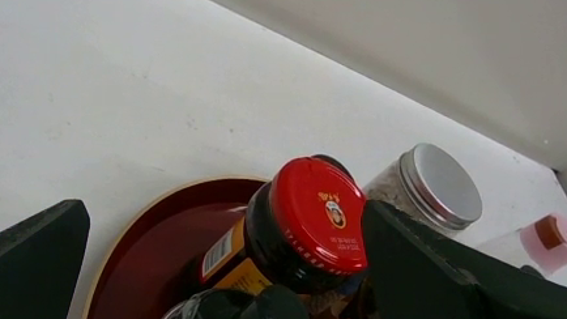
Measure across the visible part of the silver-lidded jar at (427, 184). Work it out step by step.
Real size ≈ 6.0 cm
Edges: (390, 166), (481, 210)
Apparent size = sqrt((481 - 390)^2 + (210 - 166)^2) = 101 px
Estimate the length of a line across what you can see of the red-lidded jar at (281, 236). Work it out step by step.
Real size ≈ 6.0 cm
Edges: (247, 207), (336, 285)
Apparent size = sqrt((336 - 247)^2 + (285 - 207)^2) = 118 px
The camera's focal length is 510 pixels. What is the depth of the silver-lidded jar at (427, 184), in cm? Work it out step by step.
Depth = focal length * real size / apparent size = 510 * 6.0 / 101 = 30.3 cm
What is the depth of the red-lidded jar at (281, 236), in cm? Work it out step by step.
Depth = focal length * real size / apparent size = 510 * 6.0 / 118 = 25.9 cm
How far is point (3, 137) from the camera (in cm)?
34.7
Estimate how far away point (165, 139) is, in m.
0.426
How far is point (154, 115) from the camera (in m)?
0.435
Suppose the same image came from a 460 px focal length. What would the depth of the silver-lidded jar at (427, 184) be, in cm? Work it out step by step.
Depth = focal length * real size / apparent size = 460 * 6.0 / 101 = 27.3 cm
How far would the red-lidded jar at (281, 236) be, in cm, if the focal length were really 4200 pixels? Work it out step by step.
Depth = focal length * real size / apparent size = 4200 * 6.0 / 118 = 213.6 cm
